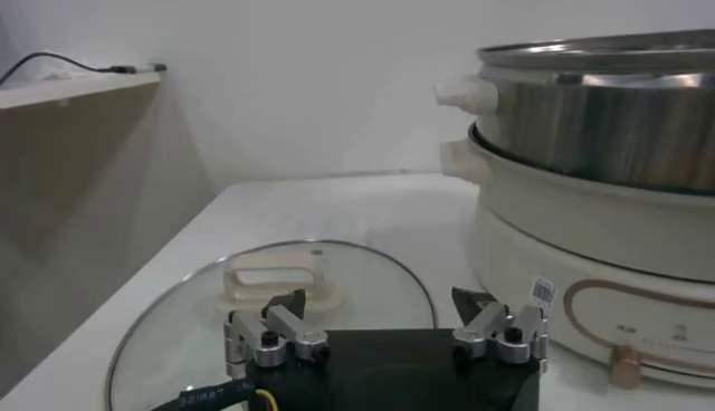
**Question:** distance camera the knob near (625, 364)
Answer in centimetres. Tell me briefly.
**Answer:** The depth of the knob near (625, 364) is 23.7 centimetres.

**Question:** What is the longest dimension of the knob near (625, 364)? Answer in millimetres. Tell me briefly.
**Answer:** The longest visible dimension of the knob near (625, 364) is 28 millimetres.

